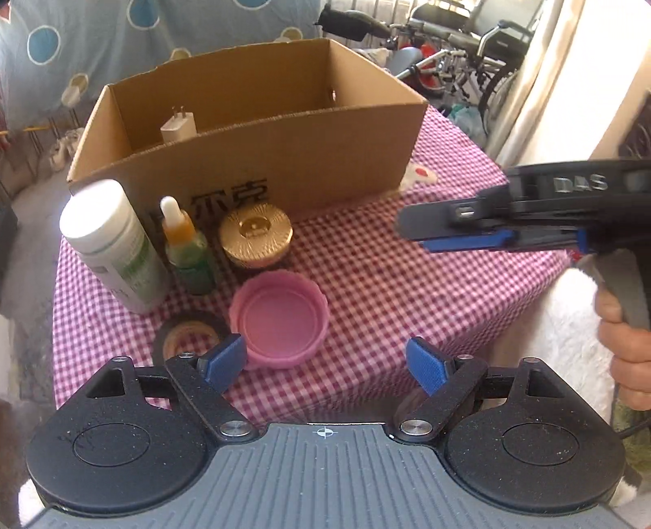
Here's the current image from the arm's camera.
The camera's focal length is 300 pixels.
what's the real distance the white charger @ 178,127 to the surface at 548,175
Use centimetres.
33.8 centimetres
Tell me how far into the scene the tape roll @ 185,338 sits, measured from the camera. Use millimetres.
200 millimetres
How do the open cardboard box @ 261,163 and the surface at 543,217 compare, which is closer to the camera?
The surface at 543,217
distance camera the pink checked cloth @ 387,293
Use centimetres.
24.5 centimetres
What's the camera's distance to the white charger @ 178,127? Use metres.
0.285 metres
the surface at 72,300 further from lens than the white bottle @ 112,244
Yes
